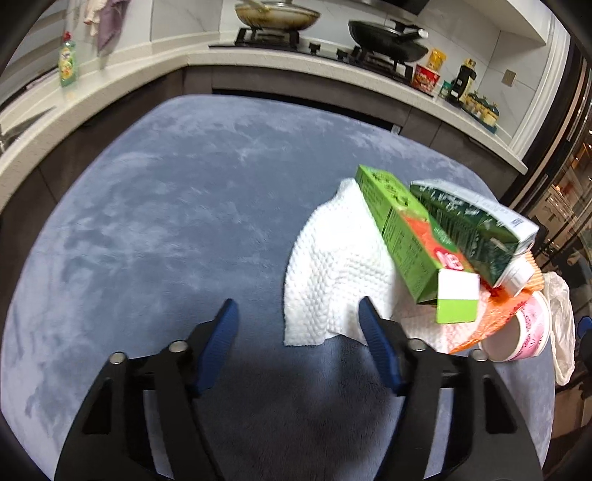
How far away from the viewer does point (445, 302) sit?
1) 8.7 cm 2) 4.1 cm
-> 1
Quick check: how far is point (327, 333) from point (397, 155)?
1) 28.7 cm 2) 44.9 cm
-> 1
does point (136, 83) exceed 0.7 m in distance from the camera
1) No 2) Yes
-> 1
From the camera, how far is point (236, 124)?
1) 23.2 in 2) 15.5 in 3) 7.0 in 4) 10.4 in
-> 4
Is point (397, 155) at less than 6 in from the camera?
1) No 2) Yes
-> 1
